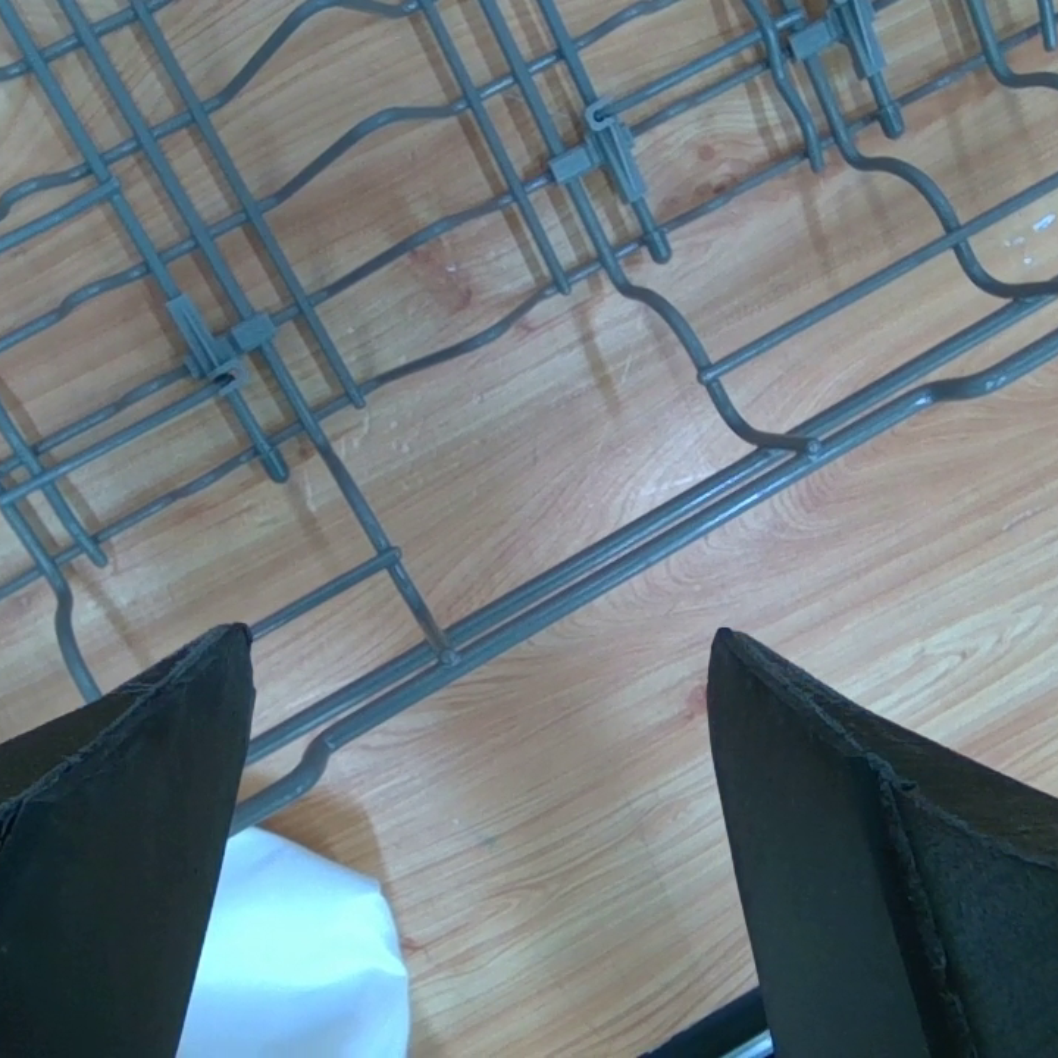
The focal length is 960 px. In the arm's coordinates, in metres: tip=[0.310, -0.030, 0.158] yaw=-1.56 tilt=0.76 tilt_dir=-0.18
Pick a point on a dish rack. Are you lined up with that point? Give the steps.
Dish rack: pixel (801, 49)
Where the gripper would land, going straight down: (409, 553)
Error right in the image ≈ 0.123 m
Error up in the image ≈ 0.150 m
Image right, in the arm's axes = (cos(yaw), sin(yaw)) = (cos(-1.56), sin(-1.56)) = (0.011, -1.000)
Image up, in the arm's axes = (-sin(yaw), cos(yaw)) = (1.000, 0.011)
Move = error right × image right + error up × image up = 0.123 × (0.011, -1.000) + 0.150 × (1.000, 0.011) = (0.151, -0.121) m
Goal = tip + move = (0.310, -0.030) + (0.151, -0.121) = (0.461, -0.151) m
Length of the move = √(0.151² + (-0.121)²) = 0.193 m
Lined up (within 0.02 m)? 0.193 ≥ 0.02, so no
